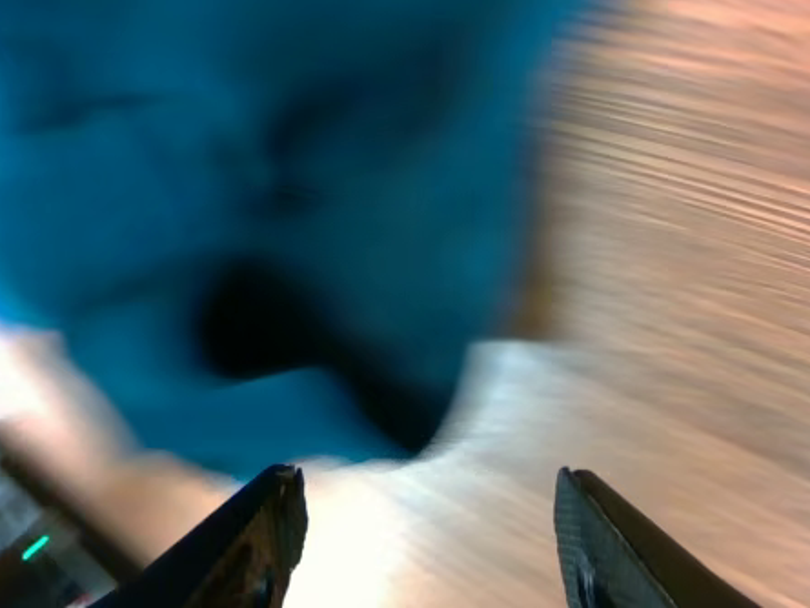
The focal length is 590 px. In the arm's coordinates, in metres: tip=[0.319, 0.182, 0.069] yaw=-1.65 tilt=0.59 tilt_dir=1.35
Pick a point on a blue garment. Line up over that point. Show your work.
Blue garment: pixel (190, 117)
Where the gripper would land: (588, 332)
Gap right in the picture ≈ -0.128 m
Gap up in the picture ≈ 0.049 m
Picture right, in the arm's axes = (cos(yaw), sin(yaw)) = (cos(-1.65), sin(-1.65)) = (-0.079, -0.997)
Picture up, in the arm's axes = (-sin(yaw), cos(yaw)) = (0.997, -0.079)
Move = gap right × picture right + gap up × picture up = -0.128 × (-0.079, -0.997) + 0.049 × (0.997, -0.079) = (0.059, 0.124) m
New position = tip + move = (0.319, 0.182) + (0.059, 0.124) = (0.378, 0.306) m
Length of the move = √(0.059² + 0.124²) = 0.137 m
Lined up to begin with (within 0.02 m)? 0.137 ≥ 0.02, so no
